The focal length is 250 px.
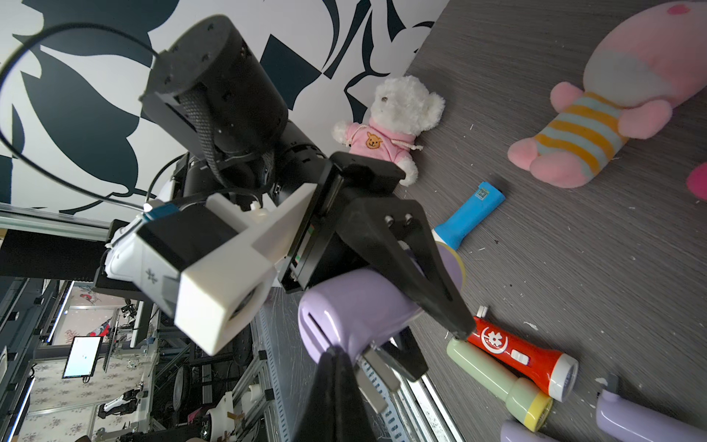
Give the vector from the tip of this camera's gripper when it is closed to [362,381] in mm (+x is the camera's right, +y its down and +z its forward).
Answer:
(9, 13, 12)

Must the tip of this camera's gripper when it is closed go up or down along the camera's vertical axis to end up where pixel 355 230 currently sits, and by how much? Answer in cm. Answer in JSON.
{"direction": "up", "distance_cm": 4.7}

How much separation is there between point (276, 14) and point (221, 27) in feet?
1.51

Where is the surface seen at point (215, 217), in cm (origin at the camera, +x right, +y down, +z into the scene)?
(-5.5, -0.2, 10.9)

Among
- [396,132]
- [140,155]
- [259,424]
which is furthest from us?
[259,424]

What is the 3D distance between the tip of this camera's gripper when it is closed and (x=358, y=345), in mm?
11

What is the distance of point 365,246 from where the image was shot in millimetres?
128

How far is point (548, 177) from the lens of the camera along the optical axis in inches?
11.29

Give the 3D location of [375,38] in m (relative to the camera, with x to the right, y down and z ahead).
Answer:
(0.084, -0.409, 0.586)

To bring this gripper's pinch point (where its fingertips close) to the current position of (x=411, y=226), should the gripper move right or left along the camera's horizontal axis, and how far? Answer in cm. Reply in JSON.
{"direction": "right", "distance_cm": 4.3}

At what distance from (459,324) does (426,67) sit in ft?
1.89

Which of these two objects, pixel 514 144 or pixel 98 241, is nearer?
pixel 514 144

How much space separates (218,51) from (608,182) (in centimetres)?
42.5

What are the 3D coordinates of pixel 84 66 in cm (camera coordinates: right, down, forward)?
(-44.2, -25.2, 42.6)

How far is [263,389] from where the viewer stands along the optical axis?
2.613 ft

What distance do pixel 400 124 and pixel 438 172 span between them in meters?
0.11

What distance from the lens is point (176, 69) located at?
13.6 cm

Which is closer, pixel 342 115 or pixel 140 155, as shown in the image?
pixel 140 155

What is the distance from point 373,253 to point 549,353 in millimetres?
304

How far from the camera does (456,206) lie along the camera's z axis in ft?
1.44

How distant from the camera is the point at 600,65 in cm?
26.8

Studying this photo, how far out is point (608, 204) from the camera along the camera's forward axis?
29.5 centimetres

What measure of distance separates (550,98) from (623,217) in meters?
0.18

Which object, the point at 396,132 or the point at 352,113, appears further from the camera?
the point at 352,113

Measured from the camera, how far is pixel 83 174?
0.52 metres

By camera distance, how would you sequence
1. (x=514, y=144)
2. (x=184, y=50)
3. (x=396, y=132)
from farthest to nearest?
(x=396, y=132) > (x=514, y=144) > (x=184, y=50)

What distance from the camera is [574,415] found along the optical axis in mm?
284
